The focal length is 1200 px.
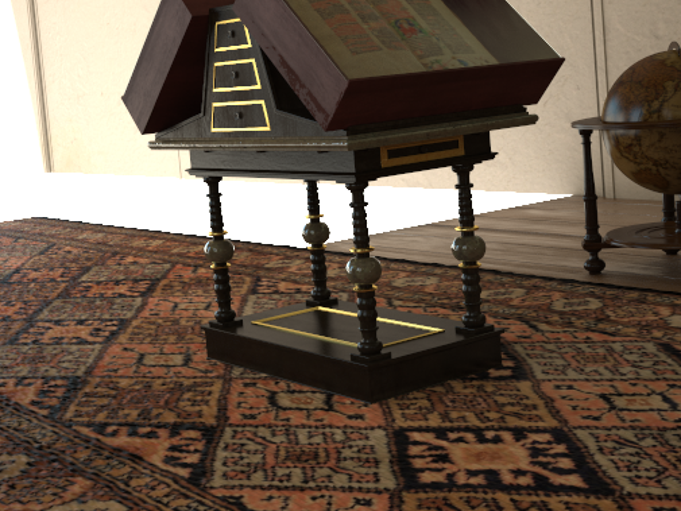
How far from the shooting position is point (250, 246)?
10151 mm

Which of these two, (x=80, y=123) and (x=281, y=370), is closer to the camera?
(x=281, y=370)

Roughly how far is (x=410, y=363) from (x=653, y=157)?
9.24 ft

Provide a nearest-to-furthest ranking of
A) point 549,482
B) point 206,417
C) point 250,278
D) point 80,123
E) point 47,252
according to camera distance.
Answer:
point 549,482 → point 206,417 → point 250,278 → point 47,252 → point 80,123

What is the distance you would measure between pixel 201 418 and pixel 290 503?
1.16m

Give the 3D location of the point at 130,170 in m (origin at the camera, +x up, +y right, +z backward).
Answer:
(1.37, -3.40, -19.09)

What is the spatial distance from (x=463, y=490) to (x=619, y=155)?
399cm

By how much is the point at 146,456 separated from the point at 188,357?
62.6 inches

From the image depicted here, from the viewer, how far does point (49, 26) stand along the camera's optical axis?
2059cm

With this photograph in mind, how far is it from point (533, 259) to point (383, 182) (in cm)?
575

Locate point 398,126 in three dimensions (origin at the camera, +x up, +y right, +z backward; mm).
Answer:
(546, 242, -5067)

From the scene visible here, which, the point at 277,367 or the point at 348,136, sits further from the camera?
the point at 277,367

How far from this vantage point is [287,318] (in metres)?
6.27

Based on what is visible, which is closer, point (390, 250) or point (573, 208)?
point (390, 250)

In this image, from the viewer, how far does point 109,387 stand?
5.82 m

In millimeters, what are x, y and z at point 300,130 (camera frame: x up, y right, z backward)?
(541, -175, -5149)

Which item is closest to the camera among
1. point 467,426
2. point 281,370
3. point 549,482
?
point 549,482

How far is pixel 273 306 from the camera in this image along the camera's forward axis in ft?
24.7

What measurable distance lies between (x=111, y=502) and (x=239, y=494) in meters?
0.46

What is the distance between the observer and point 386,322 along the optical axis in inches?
237

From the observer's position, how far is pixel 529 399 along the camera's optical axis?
17.0ft

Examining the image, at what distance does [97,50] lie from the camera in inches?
761

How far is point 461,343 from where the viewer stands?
5.55 m
